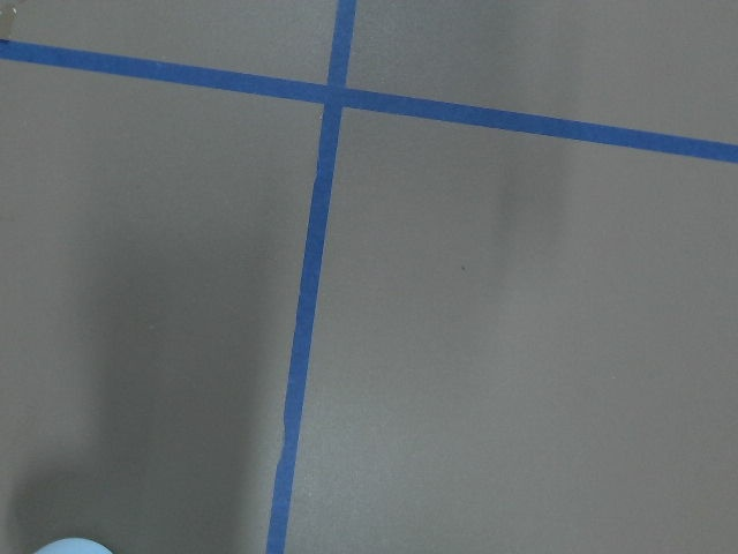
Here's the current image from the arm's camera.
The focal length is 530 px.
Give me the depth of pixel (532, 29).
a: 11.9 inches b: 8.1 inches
a
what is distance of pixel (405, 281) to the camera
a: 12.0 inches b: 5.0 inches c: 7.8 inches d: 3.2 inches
a
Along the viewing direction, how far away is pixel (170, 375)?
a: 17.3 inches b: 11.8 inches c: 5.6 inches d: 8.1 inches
b
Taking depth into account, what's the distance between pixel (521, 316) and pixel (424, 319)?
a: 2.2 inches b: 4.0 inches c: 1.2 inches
a
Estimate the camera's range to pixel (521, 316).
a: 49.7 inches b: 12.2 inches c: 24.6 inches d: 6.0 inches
b
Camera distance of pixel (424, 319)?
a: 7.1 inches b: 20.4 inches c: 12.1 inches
c
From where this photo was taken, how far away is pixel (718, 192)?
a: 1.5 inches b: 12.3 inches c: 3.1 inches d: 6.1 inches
b
